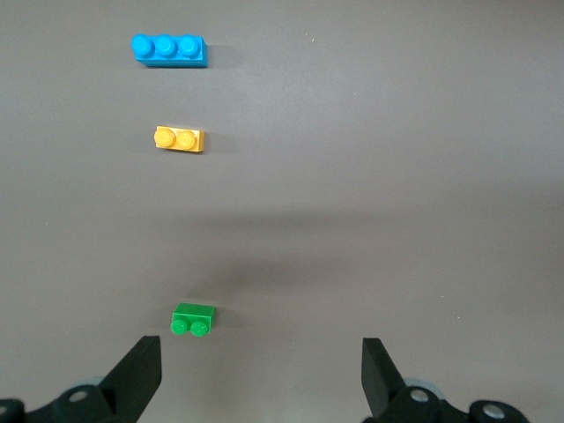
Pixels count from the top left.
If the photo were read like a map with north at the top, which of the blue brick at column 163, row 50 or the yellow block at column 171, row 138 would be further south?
the yellow block
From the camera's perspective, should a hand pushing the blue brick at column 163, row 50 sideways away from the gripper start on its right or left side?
right
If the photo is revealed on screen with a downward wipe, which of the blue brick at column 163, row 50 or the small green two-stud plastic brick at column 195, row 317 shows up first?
the blue brick
